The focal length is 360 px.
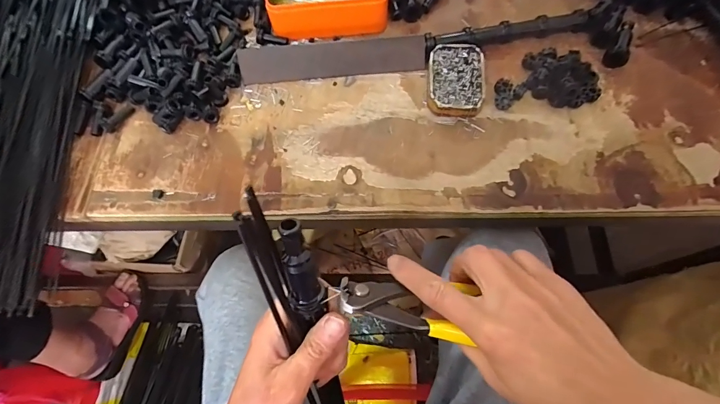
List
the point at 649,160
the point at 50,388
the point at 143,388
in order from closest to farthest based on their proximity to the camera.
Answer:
the point at 649,160
the point at 50,388
the point at 143,388

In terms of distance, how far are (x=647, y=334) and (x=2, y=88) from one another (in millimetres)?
856

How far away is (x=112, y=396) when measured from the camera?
91.6cm

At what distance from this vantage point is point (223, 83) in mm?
418

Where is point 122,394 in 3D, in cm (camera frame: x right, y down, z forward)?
(-61.7, 50.1, 93.4)

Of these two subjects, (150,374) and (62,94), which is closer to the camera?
(62,94)

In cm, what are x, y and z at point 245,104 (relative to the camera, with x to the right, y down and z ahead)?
(-13.5, -11.5, 42.2)

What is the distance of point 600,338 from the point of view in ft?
0.68

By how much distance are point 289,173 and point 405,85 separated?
17.1 cm

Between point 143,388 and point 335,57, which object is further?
point 143,388

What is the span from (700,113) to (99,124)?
2.161 ft

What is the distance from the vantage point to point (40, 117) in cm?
39.4

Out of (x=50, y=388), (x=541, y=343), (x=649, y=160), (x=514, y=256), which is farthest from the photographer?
(x=50, y=388)

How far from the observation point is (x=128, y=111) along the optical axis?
417 millimetres

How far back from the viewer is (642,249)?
75.4 cm

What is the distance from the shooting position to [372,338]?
3.262 feet

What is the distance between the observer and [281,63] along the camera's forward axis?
0.43 meters

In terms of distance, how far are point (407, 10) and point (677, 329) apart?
1.745ft

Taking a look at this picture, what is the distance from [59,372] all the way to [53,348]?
0.06m

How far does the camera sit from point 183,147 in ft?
1.32

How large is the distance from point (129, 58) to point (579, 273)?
1072mm

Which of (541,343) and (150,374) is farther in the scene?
(150,374)

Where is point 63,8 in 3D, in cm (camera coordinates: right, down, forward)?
(-35.8, -23.4, 43.4)
